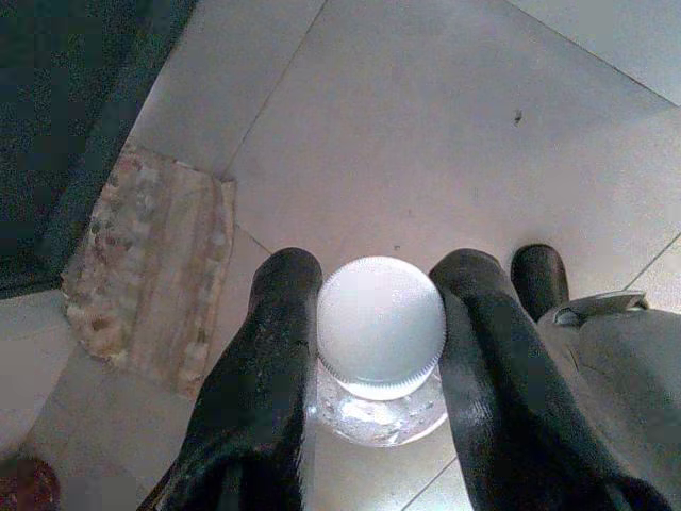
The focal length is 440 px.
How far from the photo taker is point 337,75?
0.649 meters

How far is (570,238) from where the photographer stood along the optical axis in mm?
589

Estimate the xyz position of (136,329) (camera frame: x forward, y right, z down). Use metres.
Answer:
(0.809, -0.389, 0.140)

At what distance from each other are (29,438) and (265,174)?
819 millimetres

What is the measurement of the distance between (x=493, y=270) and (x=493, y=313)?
0.019 metres

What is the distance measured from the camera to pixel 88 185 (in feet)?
2.530

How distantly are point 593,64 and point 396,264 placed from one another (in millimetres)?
611

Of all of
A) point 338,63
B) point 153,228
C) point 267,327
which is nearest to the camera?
point 267,327

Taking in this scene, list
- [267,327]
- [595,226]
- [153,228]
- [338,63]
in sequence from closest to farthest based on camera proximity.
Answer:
1. [267,327]
2. [595,226]
3. [338,63]
4. [153,228]

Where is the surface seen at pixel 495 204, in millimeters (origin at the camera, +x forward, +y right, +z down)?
(609, 212, -70)

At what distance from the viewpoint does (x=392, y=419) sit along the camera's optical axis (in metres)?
0.099

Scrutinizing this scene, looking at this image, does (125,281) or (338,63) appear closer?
(338,63)

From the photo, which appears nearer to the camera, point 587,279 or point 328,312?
point 328,312

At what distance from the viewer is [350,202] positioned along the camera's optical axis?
668 mm

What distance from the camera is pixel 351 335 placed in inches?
3.38

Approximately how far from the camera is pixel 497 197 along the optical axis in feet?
1.993

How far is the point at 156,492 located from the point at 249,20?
767 mm

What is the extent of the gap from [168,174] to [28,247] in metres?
0.309

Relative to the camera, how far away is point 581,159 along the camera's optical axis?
57.2cm

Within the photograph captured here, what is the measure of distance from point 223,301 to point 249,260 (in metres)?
0.092

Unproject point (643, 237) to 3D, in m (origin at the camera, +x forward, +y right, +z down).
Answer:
(0.565, 0.392, -0.022)

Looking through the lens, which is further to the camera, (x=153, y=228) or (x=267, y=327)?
(x=153, y=228)

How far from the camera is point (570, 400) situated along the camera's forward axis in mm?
59
